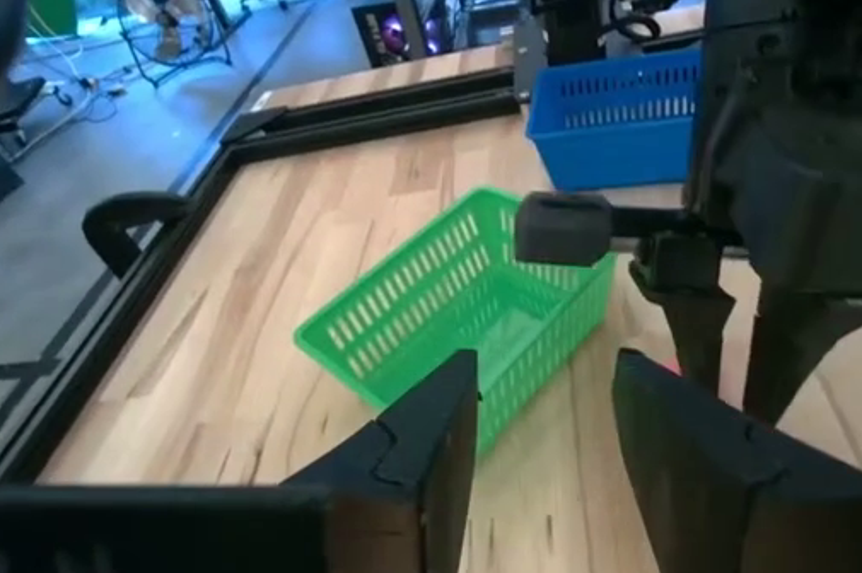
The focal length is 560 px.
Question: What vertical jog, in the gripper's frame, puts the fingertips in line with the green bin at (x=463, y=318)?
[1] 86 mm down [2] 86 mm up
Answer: 1

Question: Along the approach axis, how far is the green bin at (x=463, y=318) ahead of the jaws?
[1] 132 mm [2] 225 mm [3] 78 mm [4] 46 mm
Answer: 2

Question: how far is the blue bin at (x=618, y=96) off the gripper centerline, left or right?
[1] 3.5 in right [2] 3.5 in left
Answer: 1

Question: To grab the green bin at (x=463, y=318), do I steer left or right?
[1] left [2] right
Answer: 1

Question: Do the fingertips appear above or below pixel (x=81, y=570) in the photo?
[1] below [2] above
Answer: 2

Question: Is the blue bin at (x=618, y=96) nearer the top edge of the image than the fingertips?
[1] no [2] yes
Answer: 2

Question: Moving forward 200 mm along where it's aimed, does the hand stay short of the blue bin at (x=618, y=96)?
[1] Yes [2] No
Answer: 1

